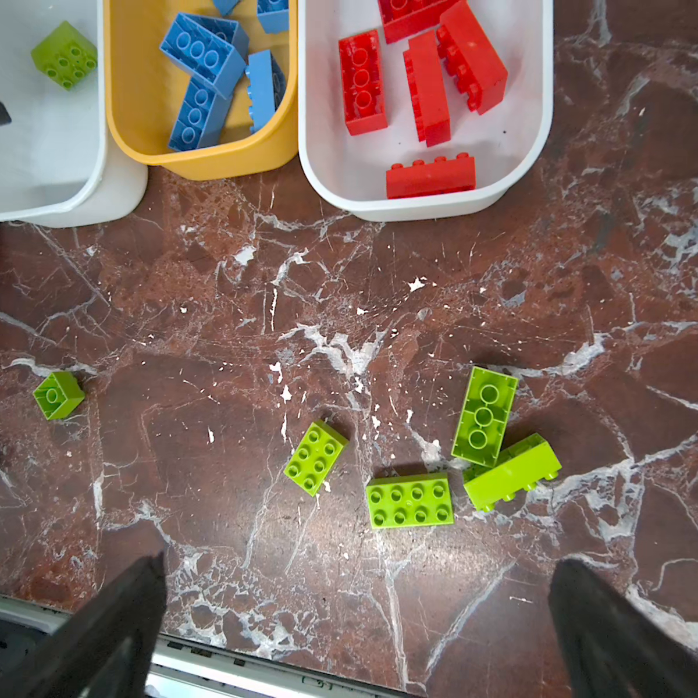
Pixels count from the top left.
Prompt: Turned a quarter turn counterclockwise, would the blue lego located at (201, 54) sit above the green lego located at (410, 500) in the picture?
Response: no

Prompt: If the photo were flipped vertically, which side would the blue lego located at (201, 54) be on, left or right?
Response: left

